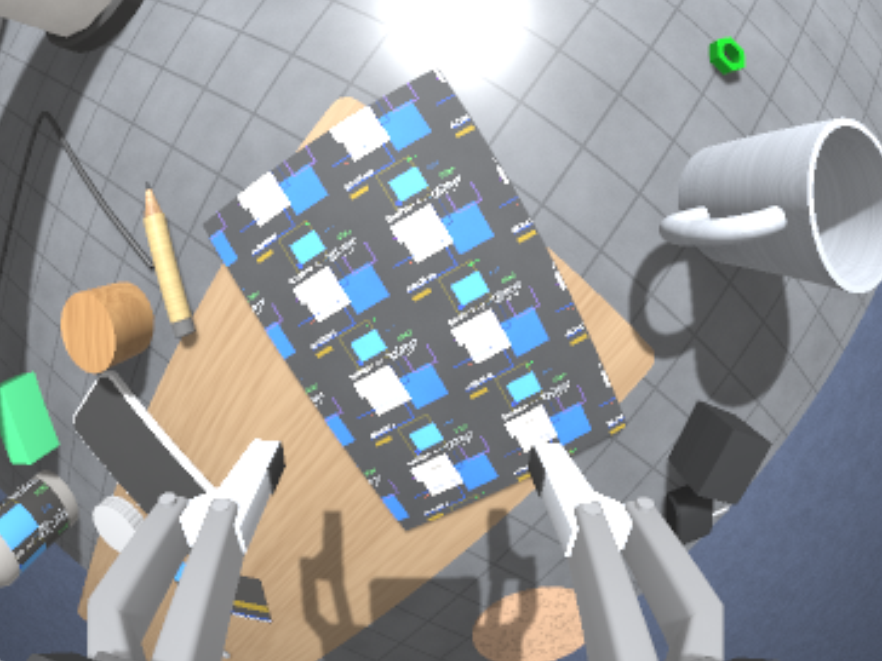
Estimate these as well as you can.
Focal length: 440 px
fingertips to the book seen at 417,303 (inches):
3.9
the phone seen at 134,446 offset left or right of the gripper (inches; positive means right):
-7.3
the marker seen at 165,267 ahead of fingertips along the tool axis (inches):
4.1
